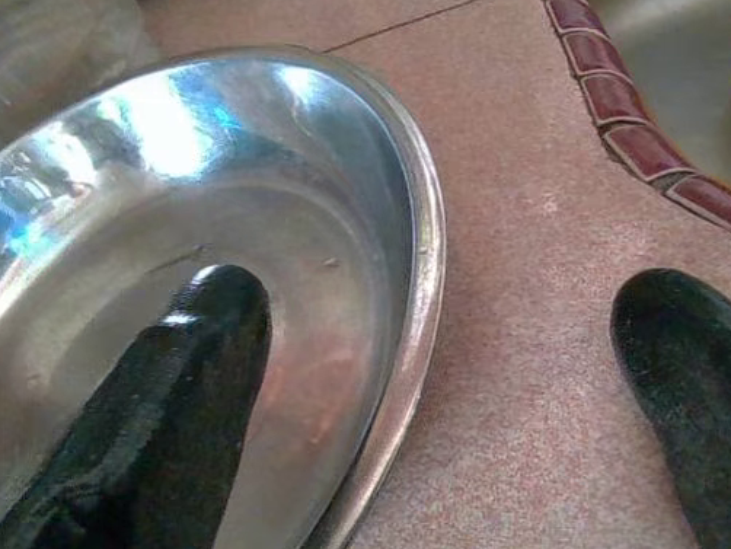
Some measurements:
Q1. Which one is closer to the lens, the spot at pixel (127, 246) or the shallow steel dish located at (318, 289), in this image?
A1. That's the shallow steel dish located at (318, 289).

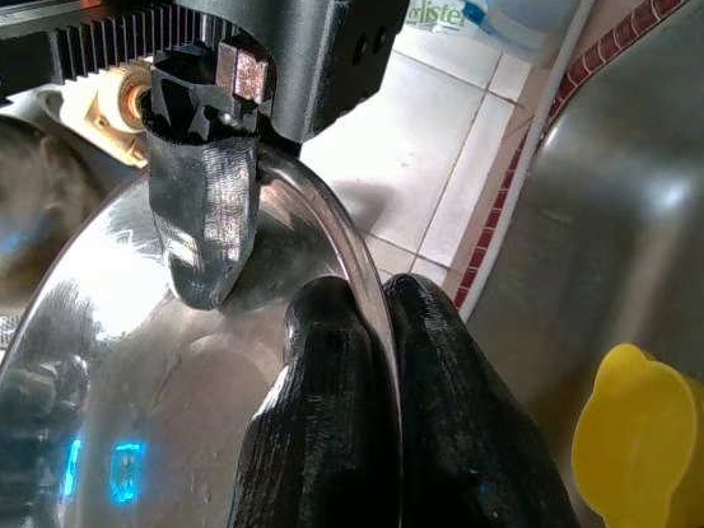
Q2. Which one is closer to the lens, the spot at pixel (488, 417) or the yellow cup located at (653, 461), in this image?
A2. That's the spot at pixel (488, 417).

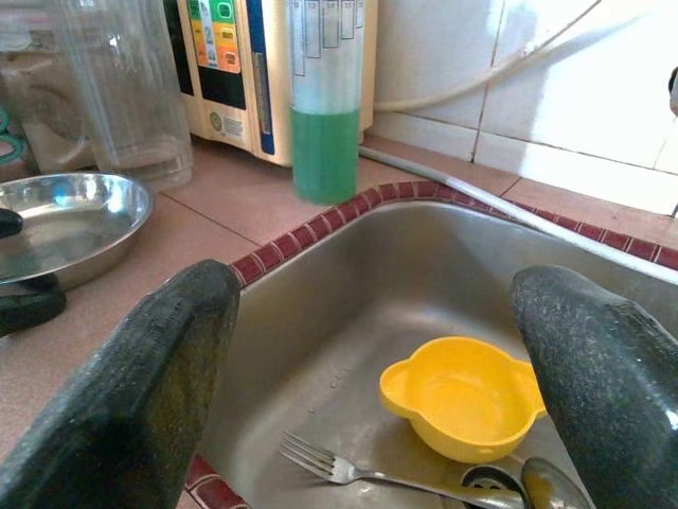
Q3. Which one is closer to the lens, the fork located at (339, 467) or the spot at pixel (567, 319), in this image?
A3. That's the spot at pixel (567, 319).

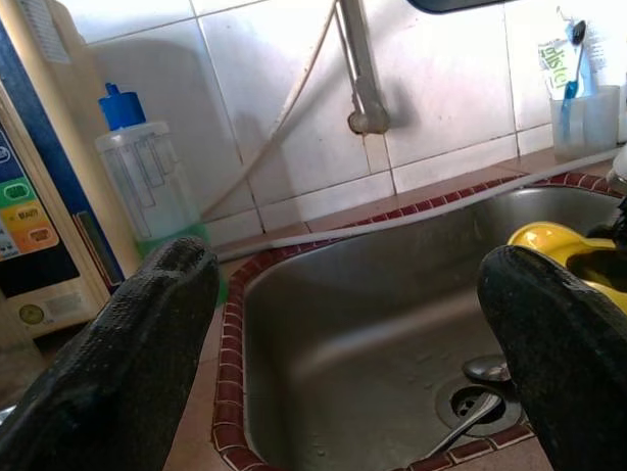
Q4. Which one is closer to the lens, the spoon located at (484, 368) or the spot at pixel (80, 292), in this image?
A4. That's the spot at pixel (80, 292).

